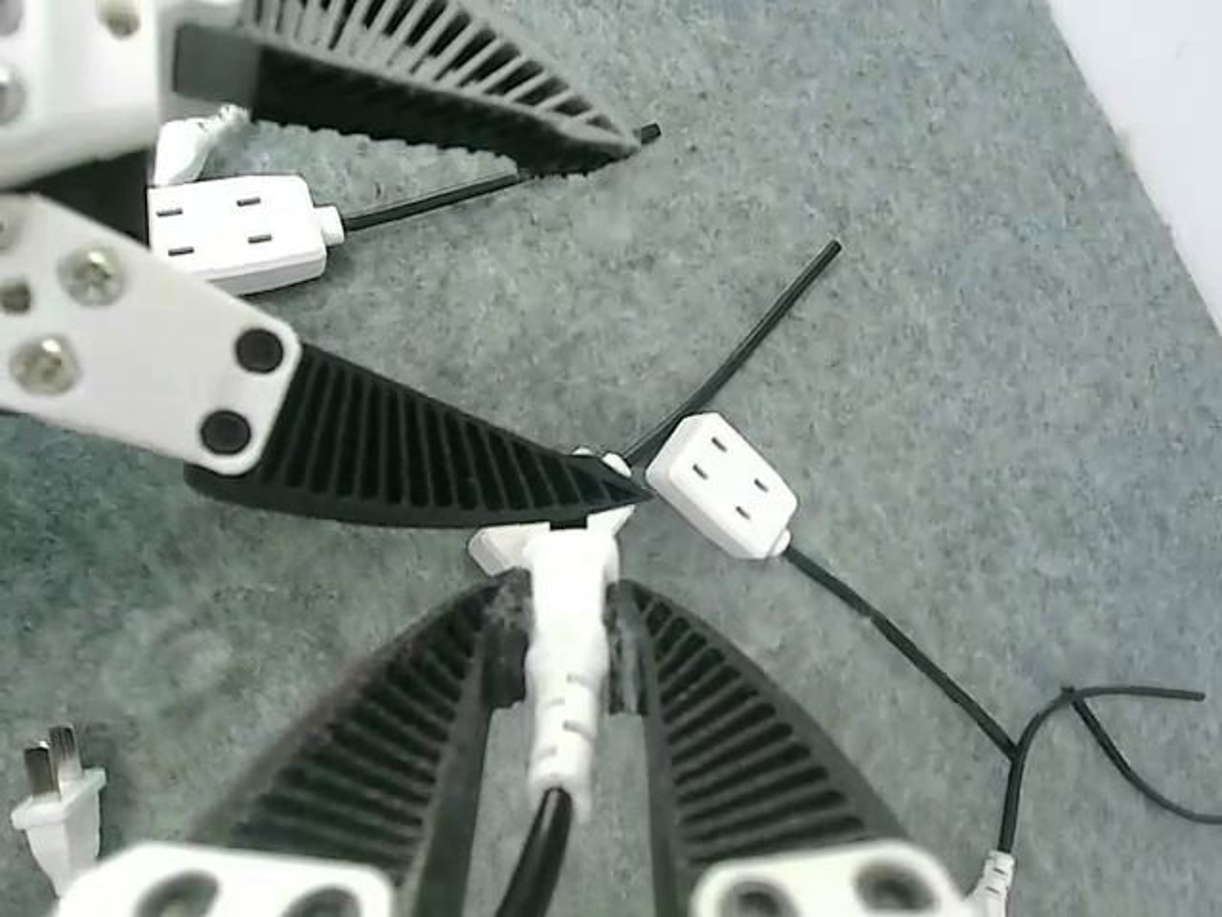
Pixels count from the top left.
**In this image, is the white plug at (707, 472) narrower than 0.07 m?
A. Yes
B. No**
A

